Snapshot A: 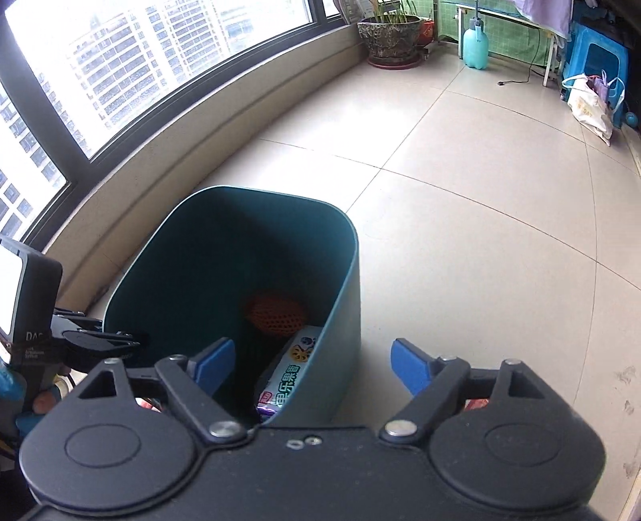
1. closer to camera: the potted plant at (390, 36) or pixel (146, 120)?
Pixel (146, 120) is in front.
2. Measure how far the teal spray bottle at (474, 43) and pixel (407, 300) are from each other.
Approximately 127.8cm.
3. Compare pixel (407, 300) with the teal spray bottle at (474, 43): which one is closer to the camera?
Pixel (407, 300) is closest.
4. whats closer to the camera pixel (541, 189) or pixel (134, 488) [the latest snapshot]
Going with pixel (134, 488).
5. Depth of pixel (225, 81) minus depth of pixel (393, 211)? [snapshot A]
Looks like 11.2cm.
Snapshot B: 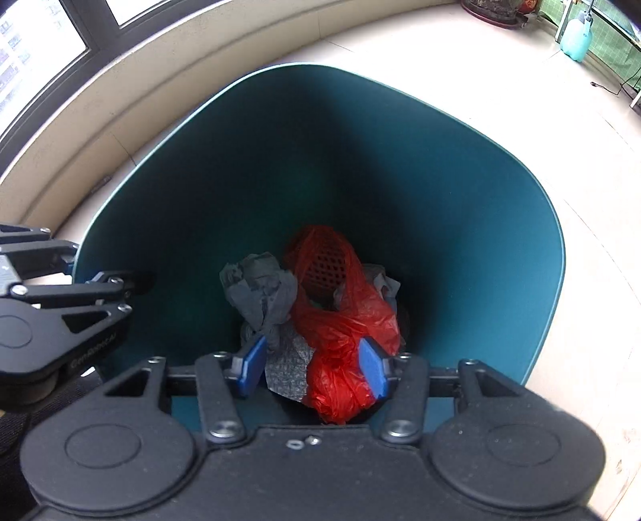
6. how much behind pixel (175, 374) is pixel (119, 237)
Close to 9.2cm.
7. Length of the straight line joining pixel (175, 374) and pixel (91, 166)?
The distance is about 67.0cm.
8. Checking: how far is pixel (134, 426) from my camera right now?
Maybe 5.1cm.
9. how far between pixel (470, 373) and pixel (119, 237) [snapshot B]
21.9cm or so.
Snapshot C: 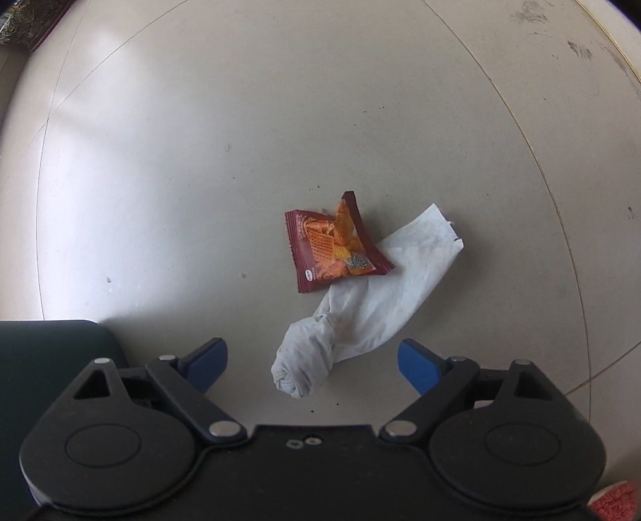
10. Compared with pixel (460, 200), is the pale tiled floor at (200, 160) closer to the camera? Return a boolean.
False
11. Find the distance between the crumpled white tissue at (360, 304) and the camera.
It's about 20.4cm away.
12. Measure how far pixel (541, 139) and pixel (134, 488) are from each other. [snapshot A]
I get 114.0cm.
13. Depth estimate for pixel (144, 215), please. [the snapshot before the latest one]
Looks like 18.5cm.
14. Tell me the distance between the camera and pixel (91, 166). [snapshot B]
Roughly 48.7cm.
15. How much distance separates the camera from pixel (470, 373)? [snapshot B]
I'd say 8.2cm.
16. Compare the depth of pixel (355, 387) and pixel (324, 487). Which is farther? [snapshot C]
Pixel (355, 387) is more distant.
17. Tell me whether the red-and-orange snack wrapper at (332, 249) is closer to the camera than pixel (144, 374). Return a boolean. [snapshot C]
False
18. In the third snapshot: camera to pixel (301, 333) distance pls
Close to 19.1cm.
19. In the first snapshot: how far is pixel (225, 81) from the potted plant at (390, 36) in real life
My estimate is 72.2cm.
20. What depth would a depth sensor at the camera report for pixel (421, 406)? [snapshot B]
I'd say 6.6cm.
